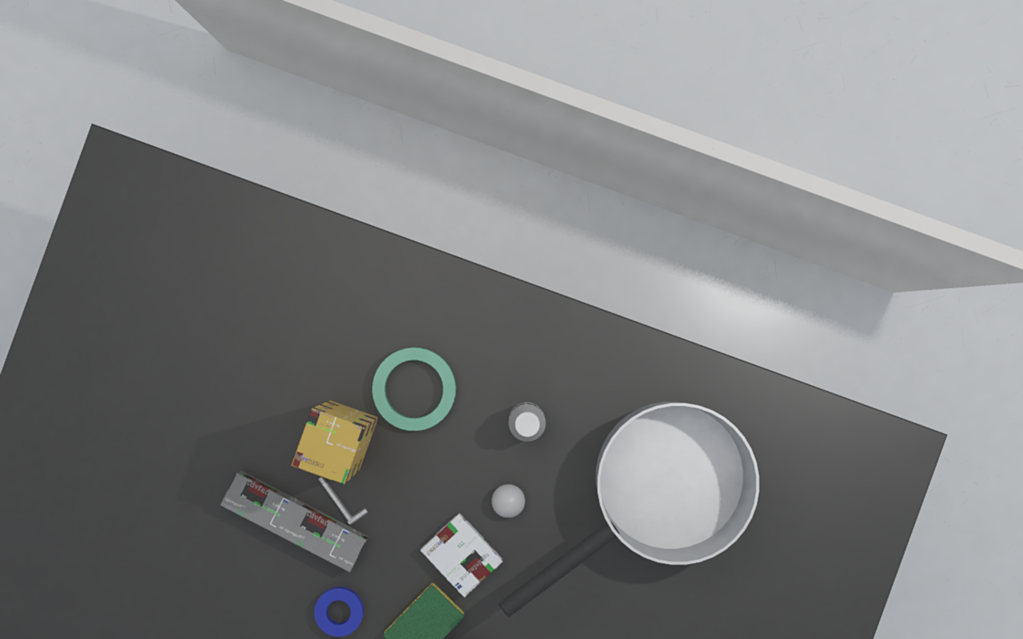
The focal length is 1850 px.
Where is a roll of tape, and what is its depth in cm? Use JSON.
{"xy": [334, 625], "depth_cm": 237.9}
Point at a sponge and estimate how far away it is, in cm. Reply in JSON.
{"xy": [427, 617], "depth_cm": 237.4}
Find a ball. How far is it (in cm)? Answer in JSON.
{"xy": [508, 501], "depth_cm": 235.5}
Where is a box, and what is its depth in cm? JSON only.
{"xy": [334, 441], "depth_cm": 217.6}
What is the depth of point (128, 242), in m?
2.399
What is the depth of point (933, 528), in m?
3.135
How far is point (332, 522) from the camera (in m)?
2.359
